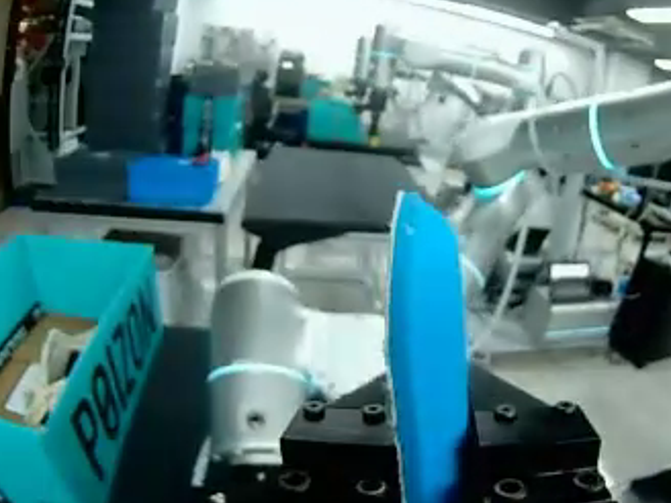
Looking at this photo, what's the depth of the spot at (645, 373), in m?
1.743 m.
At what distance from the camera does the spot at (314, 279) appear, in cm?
Roughly 226.8 cm from the viewpoint.
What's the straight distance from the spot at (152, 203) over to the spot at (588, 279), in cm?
Somewhere around 199.1 cm.
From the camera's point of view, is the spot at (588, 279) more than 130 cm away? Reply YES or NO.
YES.
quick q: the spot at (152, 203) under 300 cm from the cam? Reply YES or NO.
YES.
